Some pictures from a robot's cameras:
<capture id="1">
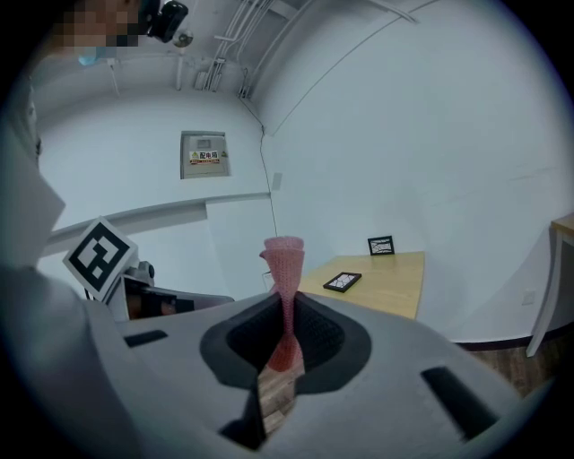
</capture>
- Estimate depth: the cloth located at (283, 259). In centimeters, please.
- 10.4 cm.
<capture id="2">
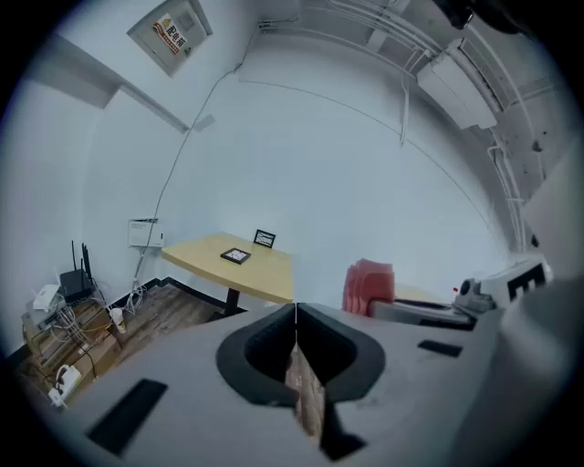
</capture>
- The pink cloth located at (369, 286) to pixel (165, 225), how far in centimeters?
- 152.4 cm.
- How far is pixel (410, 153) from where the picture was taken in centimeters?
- 98.0 cm.
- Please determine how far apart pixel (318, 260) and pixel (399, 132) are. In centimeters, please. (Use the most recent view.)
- 144.9 cm.
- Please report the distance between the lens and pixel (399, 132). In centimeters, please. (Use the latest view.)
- 94.9 cm.
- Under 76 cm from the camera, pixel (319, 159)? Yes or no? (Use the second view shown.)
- No.
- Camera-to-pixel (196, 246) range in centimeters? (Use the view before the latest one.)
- 104.4 cm.
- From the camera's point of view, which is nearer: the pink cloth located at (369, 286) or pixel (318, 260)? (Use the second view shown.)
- The pink cloth located at (369, 286).
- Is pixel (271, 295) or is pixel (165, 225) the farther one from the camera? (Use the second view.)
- Pixel (165, 225).
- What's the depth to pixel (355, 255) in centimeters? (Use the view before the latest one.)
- 86.7 cm.
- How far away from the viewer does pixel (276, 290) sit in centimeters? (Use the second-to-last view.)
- 10.0 cm.
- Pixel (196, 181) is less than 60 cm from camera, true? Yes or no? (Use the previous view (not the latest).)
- No.
